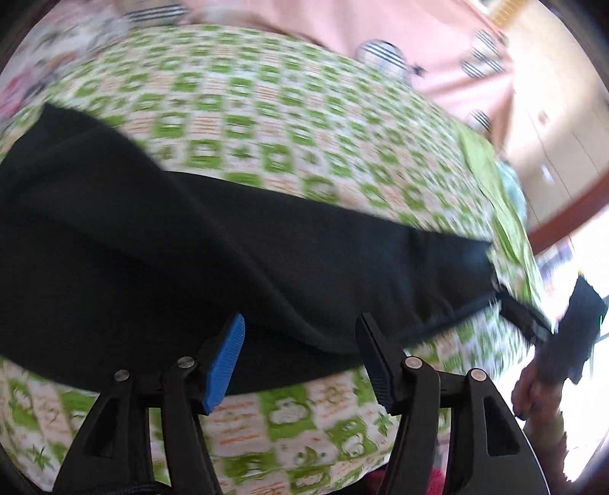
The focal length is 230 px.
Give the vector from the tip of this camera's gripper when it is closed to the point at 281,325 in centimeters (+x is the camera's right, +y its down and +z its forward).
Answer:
(-1.2, 1.3, 2.6)

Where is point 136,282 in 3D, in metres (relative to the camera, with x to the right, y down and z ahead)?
(-0.113, 0.019, 0.134)

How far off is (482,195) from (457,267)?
316 millimetres

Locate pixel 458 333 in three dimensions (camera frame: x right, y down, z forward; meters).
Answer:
(0.198, 0.096, 0.231)

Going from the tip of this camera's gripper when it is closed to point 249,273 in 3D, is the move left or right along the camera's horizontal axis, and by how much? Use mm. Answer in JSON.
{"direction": "left", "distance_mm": 31}

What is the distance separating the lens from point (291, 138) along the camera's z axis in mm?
262

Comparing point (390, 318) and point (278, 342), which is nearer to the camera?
point (278, 342)

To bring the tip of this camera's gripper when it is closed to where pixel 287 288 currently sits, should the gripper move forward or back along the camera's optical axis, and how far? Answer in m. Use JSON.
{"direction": "forward", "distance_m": 0.042}

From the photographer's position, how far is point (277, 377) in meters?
0.15

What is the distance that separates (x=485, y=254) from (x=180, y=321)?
428mm

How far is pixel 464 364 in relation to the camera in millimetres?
214

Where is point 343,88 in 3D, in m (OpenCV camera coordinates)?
(0.084, -0.315, 0.357)

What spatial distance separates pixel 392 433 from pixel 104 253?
0.28 metres

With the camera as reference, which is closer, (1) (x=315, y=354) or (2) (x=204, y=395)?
(2) (x=204, y=395)

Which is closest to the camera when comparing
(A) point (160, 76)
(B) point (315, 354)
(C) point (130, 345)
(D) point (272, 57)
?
(C) point (130, 345)

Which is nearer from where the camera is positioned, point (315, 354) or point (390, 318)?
point (315, 354)

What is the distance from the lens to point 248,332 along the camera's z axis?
0.511 ft

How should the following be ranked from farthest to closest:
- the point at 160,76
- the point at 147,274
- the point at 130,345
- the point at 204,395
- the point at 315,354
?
the point at 160,76 > the point at 315,354 > the point at 147,274 > the point at 130,345 > the point at 204,395

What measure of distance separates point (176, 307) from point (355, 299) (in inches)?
5.72

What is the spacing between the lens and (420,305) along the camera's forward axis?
0.23m

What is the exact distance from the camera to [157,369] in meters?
0.12

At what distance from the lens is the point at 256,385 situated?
0.14 m

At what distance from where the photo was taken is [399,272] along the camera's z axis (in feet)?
0.78

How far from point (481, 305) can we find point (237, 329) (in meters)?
0.33

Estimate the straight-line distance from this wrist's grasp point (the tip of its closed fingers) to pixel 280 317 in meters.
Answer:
0.03

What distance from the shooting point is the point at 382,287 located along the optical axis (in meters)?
0.22

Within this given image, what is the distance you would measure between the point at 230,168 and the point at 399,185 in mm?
240
